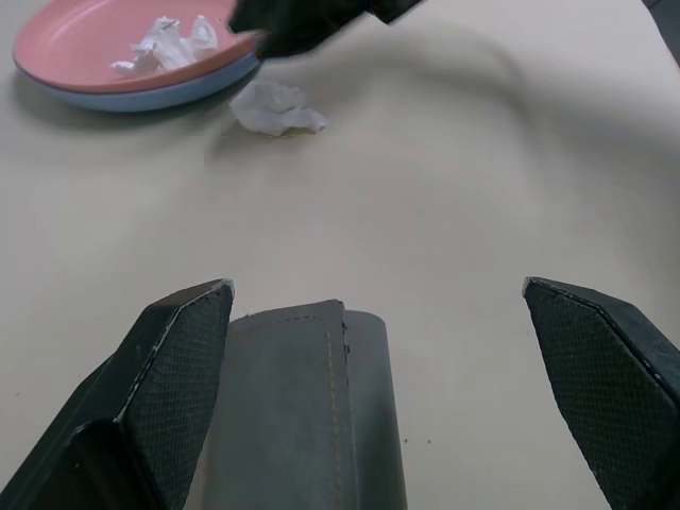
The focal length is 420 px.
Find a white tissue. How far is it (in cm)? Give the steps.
Location: (268, 108)
Endpoints: (233, 99), (326, 121)
Span in pixels = √((326 − 233)² + (121 − 99)²) = 96 px
True span ≈ 6.2 cm
Depth = focal length × true span ÷ span in pixels = 420 × 6.2 ÷ 96 = 27.1 cm
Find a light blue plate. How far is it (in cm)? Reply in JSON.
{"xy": [206, 85], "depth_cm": 27.7}
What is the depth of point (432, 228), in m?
0.211
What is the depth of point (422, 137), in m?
0.253
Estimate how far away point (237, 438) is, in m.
0.126
